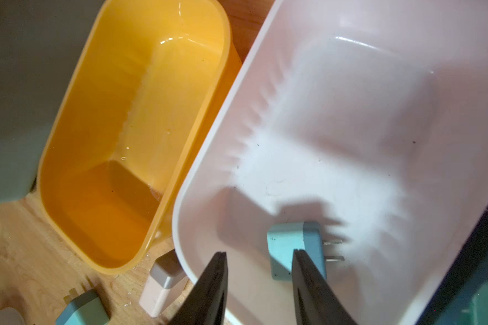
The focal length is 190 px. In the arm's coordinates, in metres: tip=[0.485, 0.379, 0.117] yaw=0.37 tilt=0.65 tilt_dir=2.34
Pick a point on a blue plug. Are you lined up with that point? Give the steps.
Blue plug: pixel (285, 242)
Spot straight below the gripper: (282, 229)
Gap right in the picture ≈ 0.003 m
Gap up in the picture ≈ -0.009 m
Picture right, in the arm's axes = (cos(yaw), sin(yaw)) = (cos(0.37), sin(0.37)) = (0.932, 0.362)
Picture up, in the arm's axes = (-sin(yaw), cos(yaw)) = (-0.362, 0.932)
Move = gap right * picture right + gap up * picture up = 0.003 * (0.932, 0.362) + (-0.009) * (-0.362, 0.932) = (0.006, -0.007) m
New position = tip + move = (0.485, 0.379) + (0.006, -0.007) = (0.491, 0.372) m
Distance to move = sqrt(0.006^2 + (-0.007)^2) = 0.009 m
Lined up (within 0.02 m)? 0.009 < 0.02, so yes
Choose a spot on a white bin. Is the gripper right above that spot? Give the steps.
White bin: pixel (373, 94)
Spot straight below the gripper: (282, 229)
Gap right in the picture ≈ 0.081 m
Gap up in the picture ≈ 0.111 m
Picture right, in the arm's axes = (cos(yaw), sin(yaw)) = (cos(0.37), sin(0.37)) = (0.932, 0.362)
Picture up, in the arm's axes = (-sin(yaw), cos(yaw)) = (-0.362, 0.932)
Move = gap right * picture right + gap up * picture up = 0.081 * (0.932, 0.362) + 0.111 * (-0.362, 0.932) = (0.035, 0.133) m
New position = tip + move = (0.485, 0.379) + (0.035, 0.133) = (0.520, 0.512) m
Distance to move = sqrt(0.035^2 + 0.133^2) = 0.138 m
Lined up (within 0.02 m)? 0.138 >= 0.02, so no
